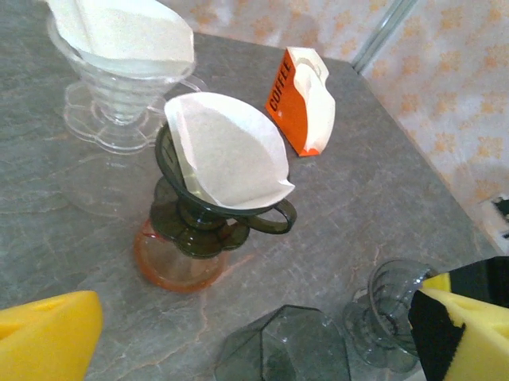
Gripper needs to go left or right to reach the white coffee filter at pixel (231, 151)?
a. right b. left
b
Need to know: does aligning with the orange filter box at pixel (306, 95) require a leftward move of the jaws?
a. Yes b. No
b
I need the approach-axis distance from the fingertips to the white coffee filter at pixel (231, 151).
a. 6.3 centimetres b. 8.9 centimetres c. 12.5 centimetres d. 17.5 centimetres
d
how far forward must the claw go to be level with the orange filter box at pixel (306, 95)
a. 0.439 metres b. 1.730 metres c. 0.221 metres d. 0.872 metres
a
